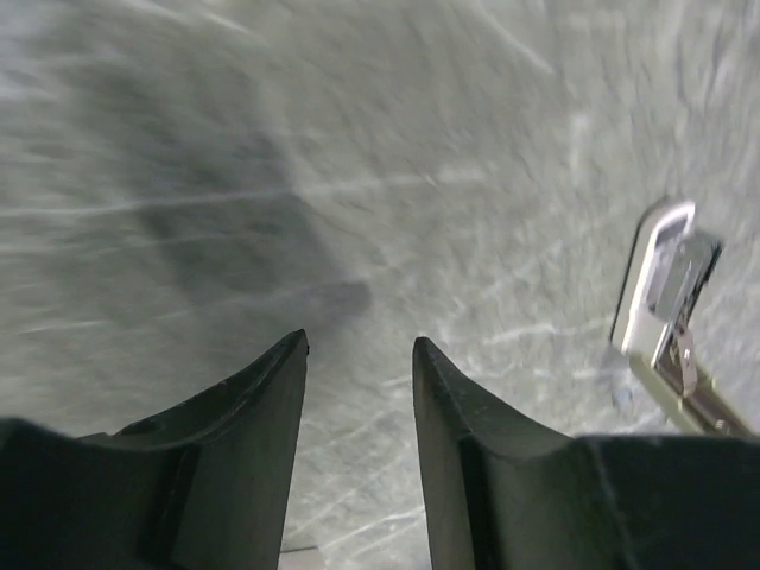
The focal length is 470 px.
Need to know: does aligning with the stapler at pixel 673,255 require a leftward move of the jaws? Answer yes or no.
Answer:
No.
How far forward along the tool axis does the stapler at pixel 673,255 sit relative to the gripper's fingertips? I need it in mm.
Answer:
Ignoring sideways offset, the stapler at pixel 673,255 is ahead of the fingertips along the gripper's pointing direction by 84 millimetres.
